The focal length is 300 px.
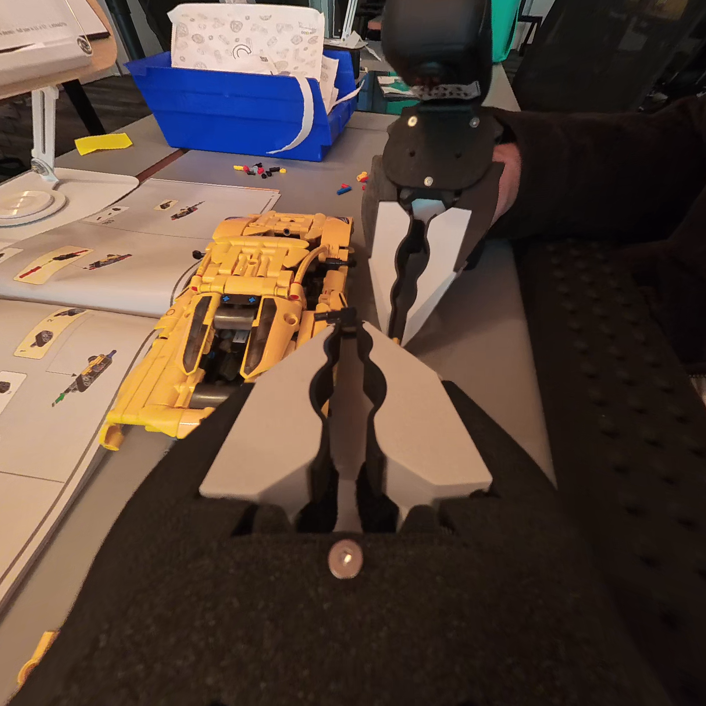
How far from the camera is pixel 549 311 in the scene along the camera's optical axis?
249 mm

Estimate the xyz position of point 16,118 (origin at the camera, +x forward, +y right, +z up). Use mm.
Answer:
(2571, -2922, 2031)

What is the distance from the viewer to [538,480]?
67 millimetres

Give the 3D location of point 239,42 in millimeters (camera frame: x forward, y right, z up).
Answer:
(464, -178, 486)

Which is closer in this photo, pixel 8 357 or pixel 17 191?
pixel 8 357

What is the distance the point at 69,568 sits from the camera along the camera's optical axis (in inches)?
5.91

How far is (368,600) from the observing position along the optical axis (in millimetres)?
45

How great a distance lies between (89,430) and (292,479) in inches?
7.62

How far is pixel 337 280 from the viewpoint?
0.762ft

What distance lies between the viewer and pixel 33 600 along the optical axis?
0.142m

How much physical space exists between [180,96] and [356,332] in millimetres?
524

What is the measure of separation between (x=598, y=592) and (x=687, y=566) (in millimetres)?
157

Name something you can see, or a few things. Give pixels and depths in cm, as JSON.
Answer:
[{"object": "desk", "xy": [477, 305], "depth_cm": 27.4}, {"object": "yellow car model", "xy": [244, 317], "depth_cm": 17.4}, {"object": "blue bin", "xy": [236, 110], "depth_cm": 42.9}]

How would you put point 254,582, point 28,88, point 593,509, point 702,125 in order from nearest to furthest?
point 254,582, point 593,509, point 702,125, point 28,88

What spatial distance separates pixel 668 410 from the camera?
0.617 ft

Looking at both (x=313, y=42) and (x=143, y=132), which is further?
(x=143, y=132)

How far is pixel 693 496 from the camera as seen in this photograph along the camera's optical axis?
15.7cm

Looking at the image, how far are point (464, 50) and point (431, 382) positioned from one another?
13.9 cm
